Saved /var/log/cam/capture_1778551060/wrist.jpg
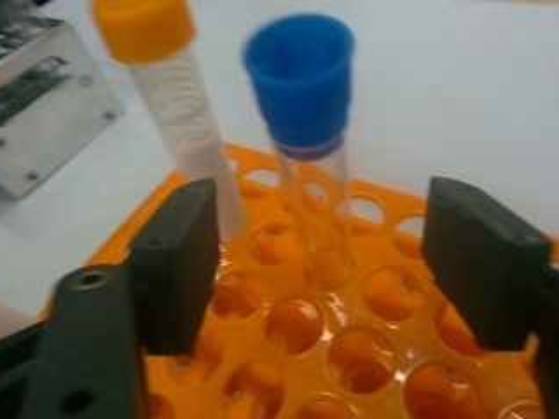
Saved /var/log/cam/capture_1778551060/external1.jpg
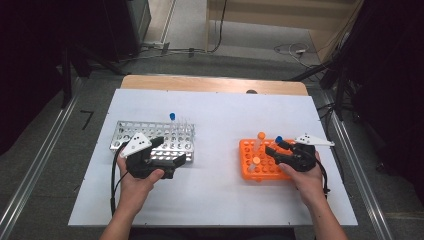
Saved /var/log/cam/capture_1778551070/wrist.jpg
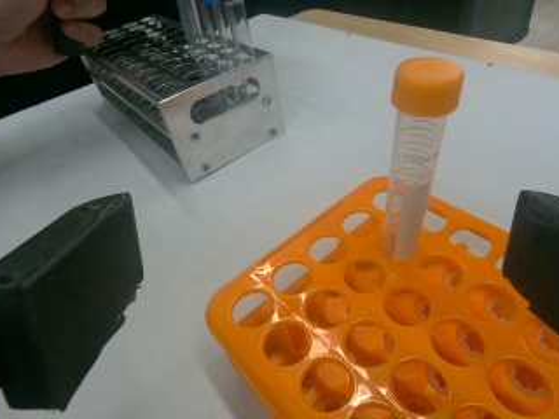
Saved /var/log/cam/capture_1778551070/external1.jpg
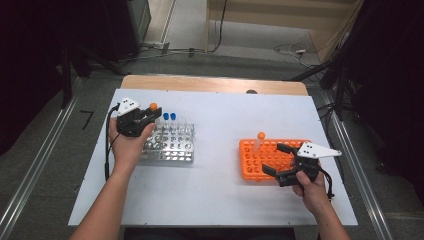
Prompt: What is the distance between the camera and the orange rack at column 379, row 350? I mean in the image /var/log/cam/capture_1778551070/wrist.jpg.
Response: 14.1cm

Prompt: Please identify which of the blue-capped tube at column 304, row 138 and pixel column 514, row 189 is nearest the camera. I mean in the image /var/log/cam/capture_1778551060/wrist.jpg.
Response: The blue-capped tube at column 304, row 138

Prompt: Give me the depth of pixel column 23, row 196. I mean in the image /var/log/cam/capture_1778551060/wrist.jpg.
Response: 26.6cm

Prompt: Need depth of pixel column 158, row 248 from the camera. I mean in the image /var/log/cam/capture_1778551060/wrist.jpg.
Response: 6.7cm

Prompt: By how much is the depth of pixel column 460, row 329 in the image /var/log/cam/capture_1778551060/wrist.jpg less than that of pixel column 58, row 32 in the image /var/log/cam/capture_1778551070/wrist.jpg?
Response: 23.9cm

